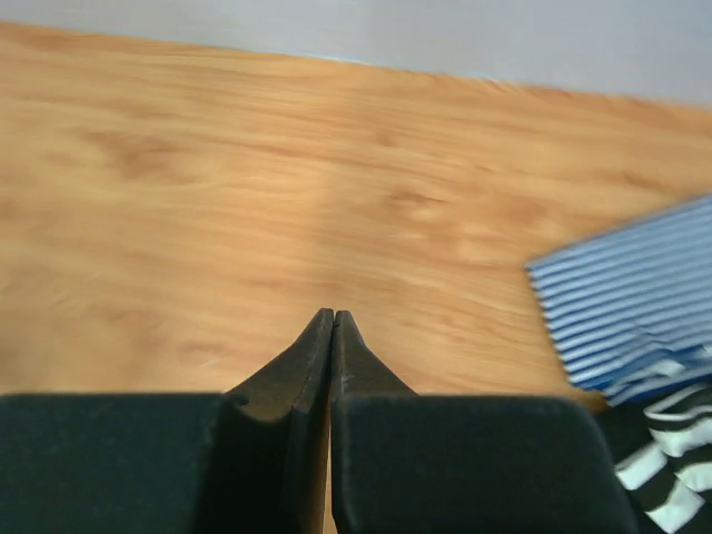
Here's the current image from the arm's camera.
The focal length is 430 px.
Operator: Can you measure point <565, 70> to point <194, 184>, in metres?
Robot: It comes to 0.40 metres.
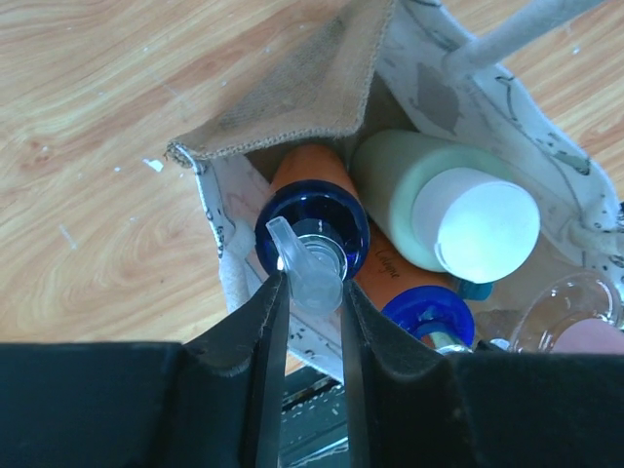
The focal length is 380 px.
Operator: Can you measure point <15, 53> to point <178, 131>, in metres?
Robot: It comes to 0.11 metres.
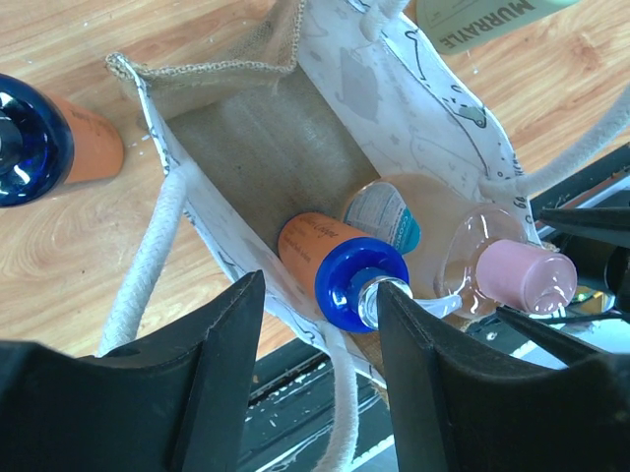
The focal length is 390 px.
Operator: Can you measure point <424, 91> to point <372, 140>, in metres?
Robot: It comes to 0.10 metres.
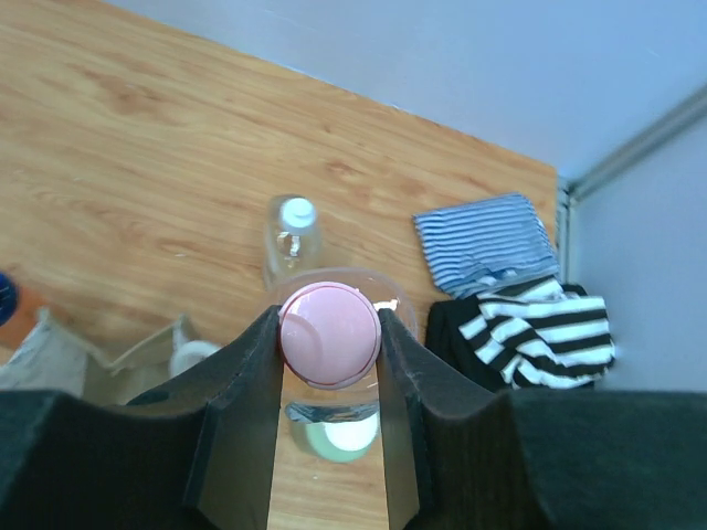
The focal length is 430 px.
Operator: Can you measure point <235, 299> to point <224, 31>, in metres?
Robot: It comes to 0.41 metres.
